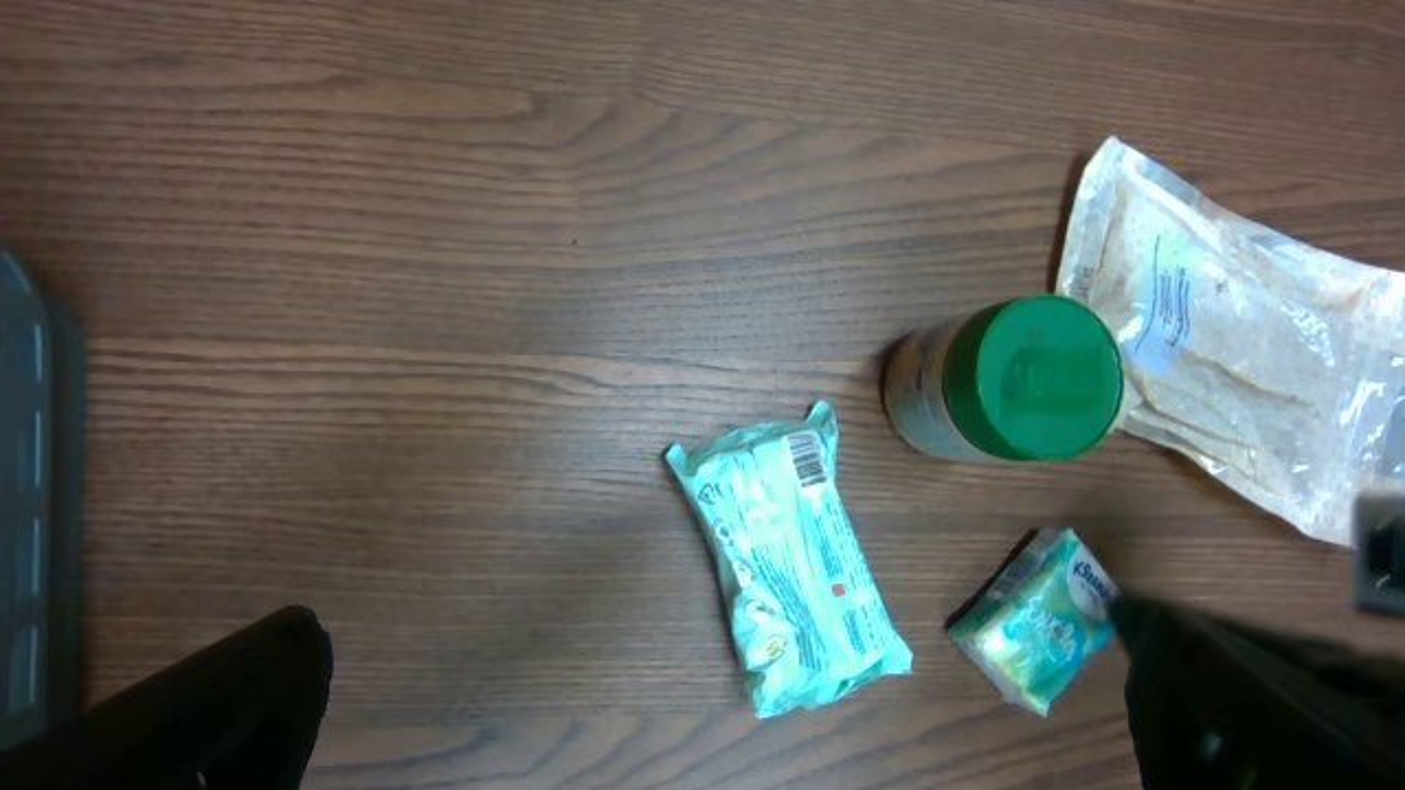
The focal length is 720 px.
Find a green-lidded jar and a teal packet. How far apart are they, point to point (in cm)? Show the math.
Green-lidded jar: at (1002, 382), depth ≈ 27.4 cm
Teal packet: at (817, 637), depth ≈ 30.9 cm
Difference in the image plane ≈ 12.8 cm
Depth difference = 30.9 - 27.4 = 3.5 cm
Total distance = √(difference in the image plane² + depth difference²) = √(12.8² + 3.5²) = 13.3 cm
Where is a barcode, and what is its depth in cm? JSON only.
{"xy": [802, 442], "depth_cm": 32.1}
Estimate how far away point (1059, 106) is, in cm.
38.6
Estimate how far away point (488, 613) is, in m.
0.311
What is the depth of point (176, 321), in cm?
29.6
